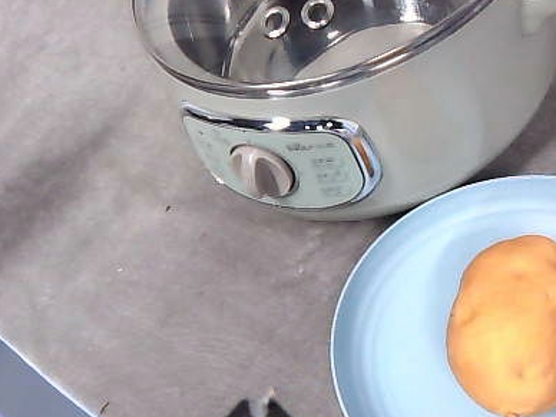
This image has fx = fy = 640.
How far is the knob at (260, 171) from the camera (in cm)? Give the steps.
Real size: about 3.5 cm
Edges: (235, 171), (293, 171)
Size in the image = 293 - 235 = 58 px
Depth = focal length * real size / size in the image = 640 * 3.5 / 58 = 38.6 cm
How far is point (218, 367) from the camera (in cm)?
41.9
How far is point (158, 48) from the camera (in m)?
0.376
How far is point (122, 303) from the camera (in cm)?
47.1
